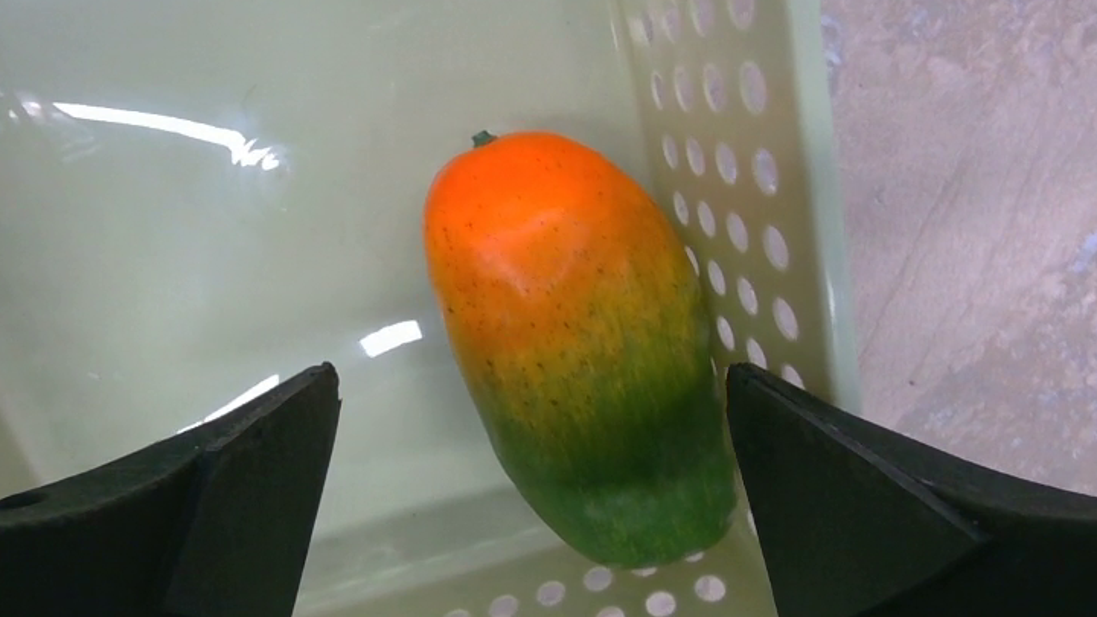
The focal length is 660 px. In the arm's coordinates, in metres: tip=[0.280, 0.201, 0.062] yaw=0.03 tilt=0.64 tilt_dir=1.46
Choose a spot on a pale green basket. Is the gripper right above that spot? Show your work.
Pale green basket: pixel (194, 83)
Where the gripper would land: (532, 395)
Offset right in the image ≈ -0.083 m
Offset up in the image ≈ 0.072 m
Image right, in the arm's axes = (cos(yaw), sin(yaw)) = (cos(0.03), sin(0.03)) = (1.000, 0.030)
Image up, in the arm's axes = (-sin(yaw), cos(yaw)) = (-0.030, 1.000)
Move = offset right × image right + offset up × image up = -0.083 × (1.000, 0.030) + 0.072 × (-0.030, 1.000) = (-0.085, 0.070) m
New position = tip + move = (0.280, 0.201) + (-0.085, 0.070) = (0.195, 0.271) m
Length of the move = √((-0.085)² + 0.070²) = 0.110 m
Lined up (within 0.02 m)? 0.110 ≥ 0.02, so no
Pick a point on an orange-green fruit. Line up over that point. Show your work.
Orange-green fruit: pixel (562, 273)
Where the gripper would land: (532, 395)
Offset right in the image ≈ 0.005 m
Offset up in the image ≈ 0.029 m
Image right, in the arm's axes = (cos(yaw), sin(yaw)) = (cos(0.03), sin(0.03)) = (1.000, 0.030)
Image up, in the arm's axes = (-sin(yaw), cos(yaw)) = (-0.030, 1.000)
Move = offset right × image right + offset up × image up = 0.005 × (1.000, 0.030) + 0.029 × (-0.030, 1.000) = (0.004, 0.029) m
New position = tip + move = (0.280, 0.201) + (0.004, 0.029) = (0.284, 0.230) m
Length of the move = √(0.004² + 0.029²) = 0.029 m
Lined up to begin with (within 0.02 m)? 0.029 ≥ 0.02, so no
